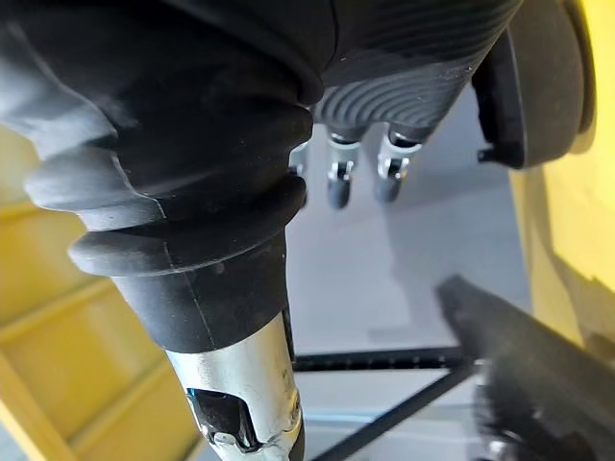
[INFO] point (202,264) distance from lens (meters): 0.065
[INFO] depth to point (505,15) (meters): 0.073
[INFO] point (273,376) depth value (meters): 0.089
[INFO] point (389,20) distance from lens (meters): 0.062
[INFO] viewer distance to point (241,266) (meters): 0.073
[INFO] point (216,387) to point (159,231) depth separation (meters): 0.027
